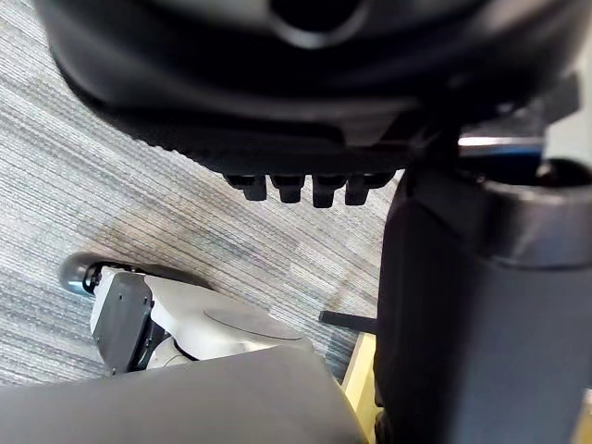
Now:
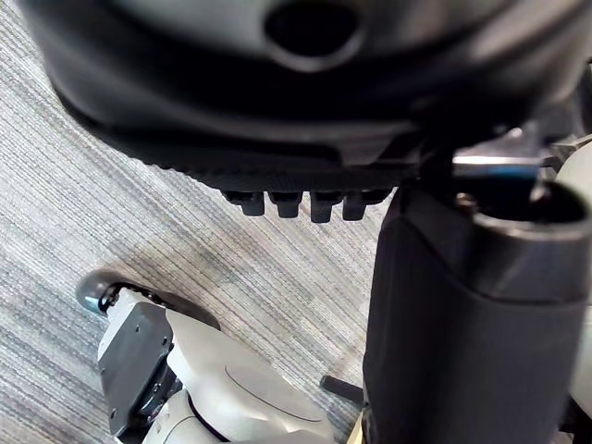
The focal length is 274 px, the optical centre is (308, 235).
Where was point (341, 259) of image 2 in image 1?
hidden
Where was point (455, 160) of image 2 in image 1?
moved
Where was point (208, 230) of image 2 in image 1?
[176, 195]
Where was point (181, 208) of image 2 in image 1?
[141, 177]
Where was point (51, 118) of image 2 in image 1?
out of view
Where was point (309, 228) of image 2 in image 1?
hidden
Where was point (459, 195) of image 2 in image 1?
moved
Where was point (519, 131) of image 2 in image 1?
moved
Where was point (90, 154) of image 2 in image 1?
[27, 137]
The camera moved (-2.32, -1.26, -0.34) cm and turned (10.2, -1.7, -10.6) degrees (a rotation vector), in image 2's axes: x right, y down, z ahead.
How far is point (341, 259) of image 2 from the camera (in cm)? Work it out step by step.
In image 1: hidden, so can't triangulate
Estimated depth ≈ 53.4 cm
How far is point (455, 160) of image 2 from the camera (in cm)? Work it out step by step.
In image 1: it moved, so can't triangulate
Estimated depth ≈ 5.6 cm
